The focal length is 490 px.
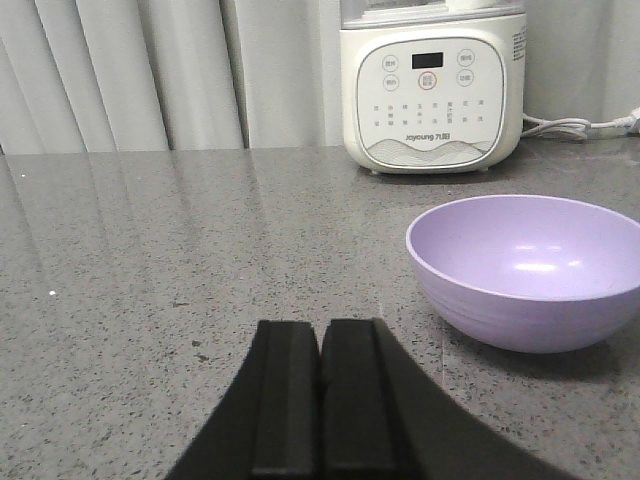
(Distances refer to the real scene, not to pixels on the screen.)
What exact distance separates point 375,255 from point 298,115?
0.394 m

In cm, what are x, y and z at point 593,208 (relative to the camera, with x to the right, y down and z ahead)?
(16.9, -1.0, 30.8)

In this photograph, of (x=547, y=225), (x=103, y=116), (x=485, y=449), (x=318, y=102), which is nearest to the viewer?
(x=485, y=449)

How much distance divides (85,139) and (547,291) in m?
0.776

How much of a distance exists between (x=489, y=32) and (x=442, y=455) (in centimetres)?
48.7

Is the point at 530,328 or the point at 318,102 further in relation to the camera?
the point at 318,102

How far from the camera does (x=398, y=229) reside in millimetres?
448

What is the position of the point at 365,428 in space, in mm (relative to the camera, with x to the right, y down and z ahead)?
(7, 31, 76)

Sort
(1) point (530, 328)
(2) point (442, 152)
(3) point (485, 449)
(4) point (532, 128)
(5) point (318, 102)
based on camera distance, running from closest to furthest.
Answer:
(3) point (485, 449) < (1) point (530, 328) < (2) point (442, 152) < (4) point (532, 128) < (5) point (318, 102)

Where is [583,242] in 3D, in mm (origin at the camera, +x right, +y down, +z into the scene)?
(164, 11, 310)

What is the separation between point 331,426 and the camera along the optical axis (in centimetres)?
7.6

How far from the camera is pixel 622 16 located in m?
0.615

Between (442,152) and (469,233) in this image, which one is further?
(442,152)

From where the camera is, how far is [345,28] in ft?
1.753

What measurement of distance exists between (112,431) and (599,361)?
260 mm

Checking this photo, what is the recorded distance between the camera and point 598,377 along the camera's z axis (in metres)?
0.259

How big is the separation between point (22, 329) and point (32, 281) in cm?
8.1

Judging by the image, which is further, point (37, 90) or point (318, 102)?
point (37, 90)

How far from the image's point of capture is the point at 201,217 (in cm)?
52.6

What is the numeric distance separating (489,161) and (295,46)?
33.9 cm

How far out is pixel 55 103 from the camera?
2.693 ft

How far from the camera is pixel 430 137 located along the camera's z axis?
516 mm

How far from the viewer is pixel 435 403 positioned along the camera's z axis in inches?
3.11
